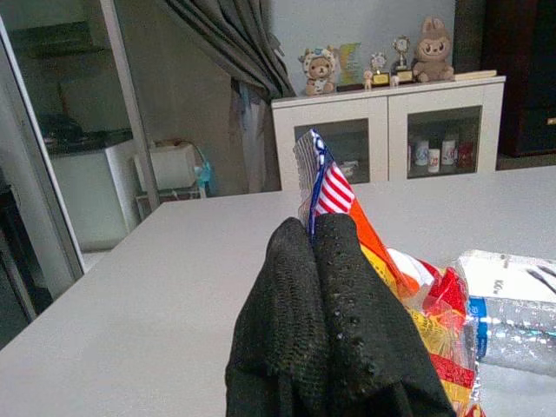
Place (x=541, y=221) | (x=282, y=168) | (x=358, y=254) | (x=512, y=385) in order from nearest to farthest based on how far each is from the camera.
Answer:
(x=358, y=254) → (x=512, y=385) → (x=541, y=221) → (x=282, y=168)

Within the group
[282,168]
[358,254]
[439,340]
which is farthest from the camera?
[282,168]

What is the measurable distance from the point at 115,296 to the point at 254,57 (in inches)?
41.84

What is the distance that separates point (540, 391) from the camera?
250 mm

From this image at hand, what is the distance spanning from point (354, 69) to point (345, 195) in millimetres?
1303

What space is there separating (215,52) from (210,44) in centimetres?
3.2

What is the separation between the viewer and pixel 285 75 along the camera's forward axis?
4.297 feet

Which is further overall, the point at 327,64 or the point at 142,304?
the point at 327,64

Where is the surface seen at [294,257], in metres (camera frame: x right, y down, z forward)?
(0.003, 0.011, 0.073)

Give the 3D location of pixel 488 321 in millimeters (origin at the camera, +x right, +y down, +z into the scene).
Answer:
(164, 91, 278)

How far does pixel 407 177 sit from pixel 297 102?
454 mm

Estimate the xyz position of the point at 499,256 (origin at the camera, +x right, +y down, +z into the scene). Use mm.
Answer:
(239, 56, 388)

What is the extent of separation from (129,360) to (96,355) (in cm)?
4.0

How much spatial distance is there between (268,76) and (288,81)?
0.081 m

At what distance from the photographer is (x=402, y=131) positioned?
109.5 centimetres

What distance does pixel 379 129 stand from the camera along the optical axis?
1093 mm

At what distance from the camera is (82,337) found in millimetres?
377

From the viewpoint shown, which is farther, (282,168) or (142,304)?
(282,168)

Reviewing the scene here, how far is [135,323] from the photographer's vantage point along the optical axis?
389mm

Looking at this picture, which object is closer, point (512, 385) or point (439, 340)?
point (439, 340)

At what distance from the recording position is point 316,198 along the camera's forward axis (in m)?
0.100

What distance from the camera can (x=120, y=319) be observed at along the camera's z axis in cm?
40.0

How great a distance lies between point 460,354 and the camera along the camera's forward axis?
5.21 inches
